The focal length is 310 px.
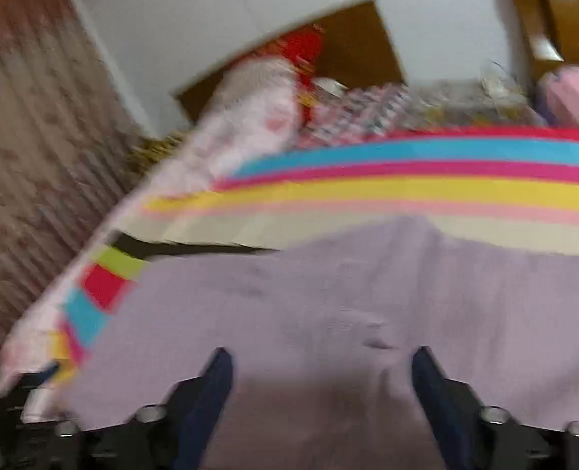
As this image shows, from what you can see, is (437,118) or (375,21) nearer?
(437,118)

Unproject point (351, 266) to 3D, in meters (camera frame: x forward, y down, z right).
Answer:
(0.238, 0.024, 0.048)

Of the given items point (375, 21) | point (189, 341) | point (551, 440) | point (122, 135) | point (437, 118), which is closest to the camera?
point (551, 440)

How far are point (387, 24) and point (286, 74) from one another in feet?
1.734

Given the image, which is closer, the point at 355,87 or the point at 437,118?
the point at 437,118

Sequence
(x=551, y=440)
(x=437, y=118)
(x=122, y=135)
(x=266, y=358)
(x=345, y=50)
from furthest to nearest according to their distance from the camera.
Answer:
(x=122, y=135) > (x=345, y=50) > (x=437, y=118) > (x=266, y=358) > (x=551, y=440)

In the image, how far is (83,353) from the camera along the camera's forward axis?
37.4 cm

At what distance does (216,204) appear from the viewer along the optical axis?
506 millimetres

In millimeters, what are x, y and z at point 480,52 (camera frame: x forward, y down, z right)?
(993, -836, 786)

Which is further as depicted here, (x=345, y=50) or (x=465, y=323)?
(x=345, y=50)

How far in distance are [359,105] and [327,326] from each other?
1196 mm

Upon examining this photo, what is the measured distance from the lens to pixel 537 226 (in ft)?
0.630

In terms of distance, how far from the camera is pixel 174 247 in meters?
0.461

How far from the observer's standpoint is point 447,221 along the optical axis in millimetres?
244

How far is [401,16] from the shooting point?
3.486 ft

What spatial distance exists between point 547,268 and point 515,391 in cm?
9.0

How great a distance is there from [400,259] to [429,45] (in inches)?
53.01

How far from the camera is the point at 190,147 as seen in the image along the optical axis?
147.6cm

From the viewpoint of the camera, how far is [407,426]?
0.427ft

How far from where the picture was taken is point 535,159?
25.5 cm

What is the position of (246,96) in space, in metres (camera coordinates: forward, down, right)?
(1.242, -0.598, -0.193)

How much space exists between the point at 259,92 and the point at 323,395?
1.220 m

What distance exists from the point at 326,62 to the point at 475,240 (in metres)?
1.426
